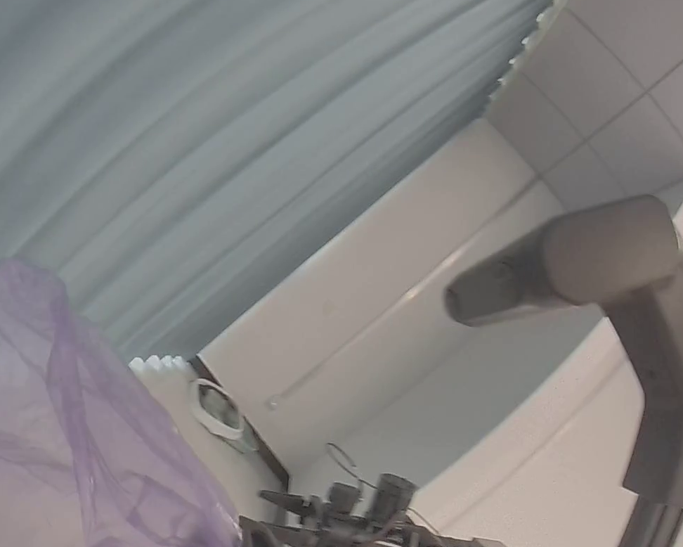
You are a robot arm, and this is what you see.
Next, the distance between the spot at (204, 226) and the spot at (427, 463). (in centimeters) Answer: 123.4cm
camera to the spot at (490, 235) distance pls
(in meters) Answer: 2.479m
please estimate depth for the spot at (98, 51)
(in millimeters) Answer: 432mm
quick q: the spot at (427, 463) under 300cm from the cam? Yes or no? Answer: yes
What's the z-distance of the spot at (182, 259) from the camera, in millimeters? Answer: 1062mm
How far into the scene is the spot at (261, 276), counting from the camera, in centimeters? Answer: 189.7cm
